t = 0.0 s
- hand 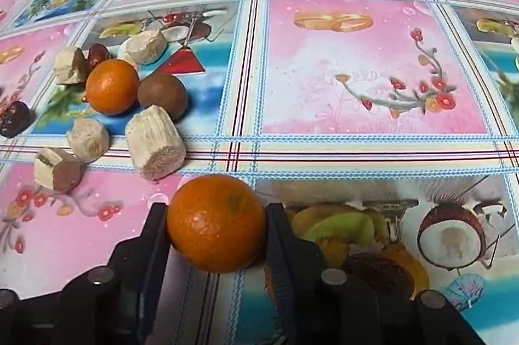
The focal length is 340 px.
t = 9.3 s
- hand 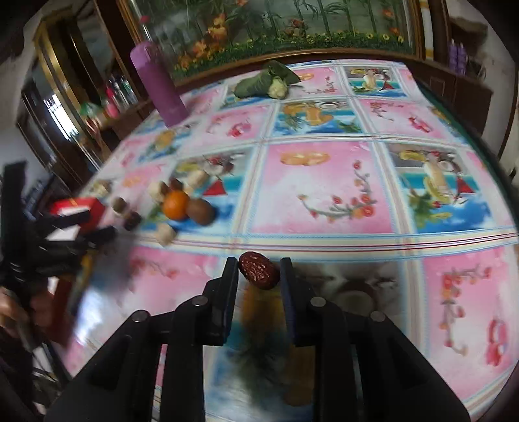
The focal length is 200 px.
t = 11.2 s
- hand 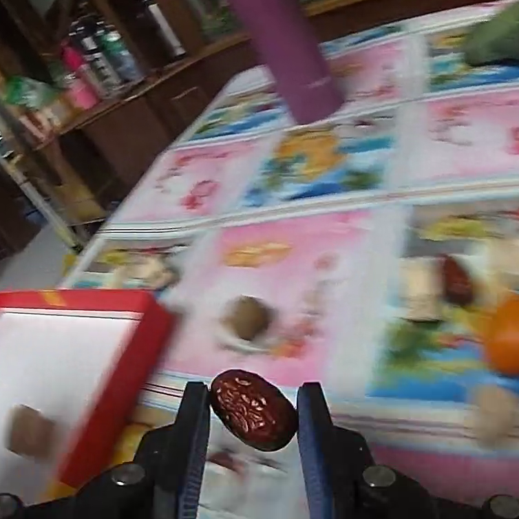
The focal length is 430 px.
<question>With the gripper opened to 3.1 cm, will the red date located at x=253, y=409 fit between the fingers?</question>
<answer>yes</answer>
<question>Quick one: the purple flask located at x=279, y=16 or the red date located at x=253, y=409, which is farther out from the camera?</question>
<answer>the purple flask</answer>
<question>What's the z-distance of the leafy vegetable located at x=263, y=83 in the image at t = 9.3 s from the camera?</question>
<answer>33.2 cm</answer>
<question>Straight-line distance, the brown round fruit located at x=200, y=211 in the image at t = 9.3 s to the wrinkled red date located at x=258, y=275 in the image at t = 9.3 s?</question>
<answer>8.9 cm</answer>
